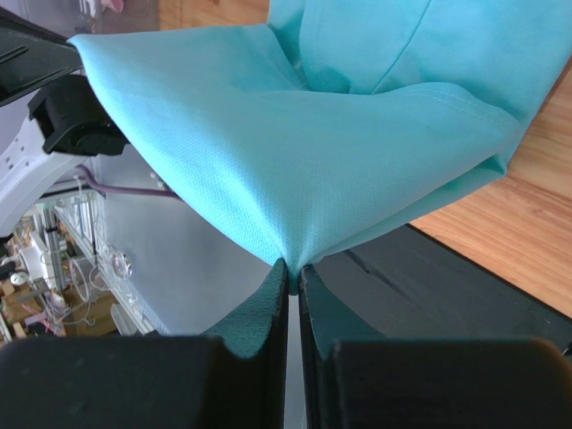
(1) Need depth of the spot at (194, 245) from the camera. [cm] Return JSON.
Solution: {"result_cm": 58}
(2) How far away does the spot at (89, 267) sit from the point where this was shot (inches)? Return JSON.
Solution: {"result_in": 43}
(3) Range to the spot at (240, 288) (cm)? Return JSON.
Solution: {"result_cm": 52}
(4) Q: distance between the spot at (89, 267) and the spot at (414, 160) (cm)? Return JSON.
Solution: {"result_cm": 113}
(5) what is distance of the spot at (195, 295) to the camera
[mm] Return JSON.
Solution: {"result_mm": 634}
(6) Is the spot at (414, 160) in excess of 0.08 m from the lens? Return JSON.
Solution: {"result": true}
